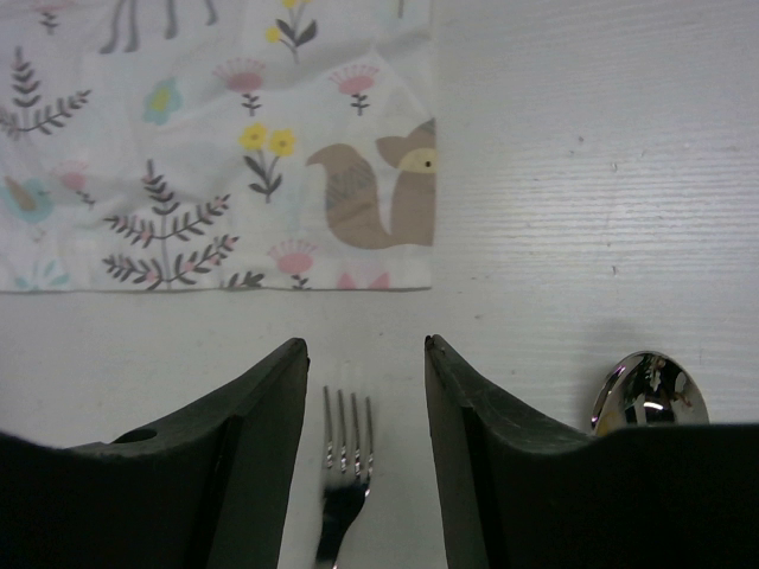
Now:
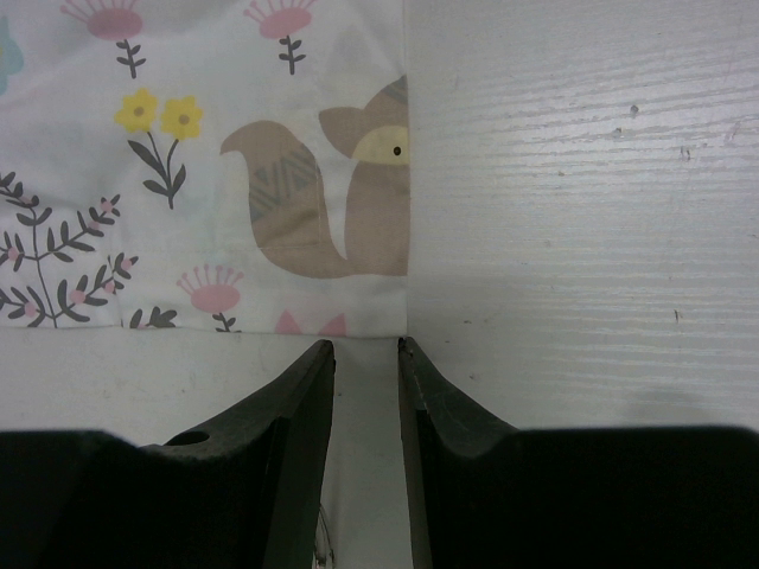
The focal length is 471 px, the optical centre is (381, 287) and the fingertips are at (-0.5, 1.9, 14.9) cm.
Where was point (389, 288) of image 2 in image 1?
[420, 254]
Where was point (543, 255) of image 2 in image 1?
[525, 232]
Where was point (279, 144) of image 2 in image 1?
[348, 158]
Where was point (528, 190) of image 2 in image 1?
[514, 189]
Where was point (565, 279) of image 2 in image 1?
[540, 247]
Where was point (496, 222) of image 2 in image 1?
[493, 211]
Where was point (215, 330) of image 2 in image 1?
[291, 287]
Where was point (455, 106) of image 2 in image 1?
[467, 137]
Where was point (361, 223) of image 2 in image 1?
[401, 211]
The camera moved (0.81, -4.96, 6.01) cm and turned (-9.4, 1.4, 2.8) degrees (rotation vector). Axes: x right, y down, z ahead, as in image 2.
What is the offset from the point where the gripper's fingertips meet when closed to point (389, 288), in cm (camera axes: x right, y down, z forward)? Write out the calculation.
In image 1: (420, 254)
Lens distortion: small
Without the rotation = (420, 254) rotated by (9.4, -1.4, -2.8) degrees = (406, 173)
Parallax in y = 173 - 288 = -115 px
Pixels from centre = 173 - 287 = -114 px
Depth = (focal length × move down - pixels from centre × move ahead) / parallax = (471 × (-4.96) - (-114) × 6.01) / (-115) = (-2336.16 - (-685.14)) / (-115) = -1651.02 / (-115) = 14.4 cm
Right of the camera = (x - centre x) × depth / focal length = (389 - 381) × 14.4 / 471 = 0.2 cm
Down from the camera = (y - centre y) × depth / focal length = (288 - 287) × 14.4 / 471 = 0.0 cm
Offset = (right, down, depth) - fingertips = (0.2, 0.0, 14.4) - (-0.5, 1.9, 14.9) = (0.7, -1.9, -0.5) cm
Is that point where the fingertips would close? maybe
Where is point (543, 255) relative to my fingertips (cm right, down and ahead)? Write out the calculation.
In image 1: (525, 232)
Lens distortion: small
Without the rotation = (525, 232) rotated by (9.4, -1.4, -2.8) degrees = (512, 145)
Parallax in y = 145 - 255 = -110 px
Pixels from centre = 145 - 287 = -142 px
Depth = (focal length × move down - pixels from centre × move ahead) / parallax = (471 × (-4.96) - (-142) × 6.01) / (-110) = (-2336.16 - (-853.42)) / (-110) = -1482.74 / (-110) = 13.5 cm
Right of the camera = (x - centre x) × depth / focal length = (543 - 381) × 13.5 / 471 = 4.6 cm
Down from the camera = (y - centre y) × depth / focal length = (255 - 287) × 13.5 / 471 = -0.9 cm
Offset = (right, down, depth) - fingertips = (4.6, -0.9, 13.5) - (-0.5, 1.9, 14.9) = (5.1, -2.8, -1.4) cm
Is that point where the fingertips would close? no
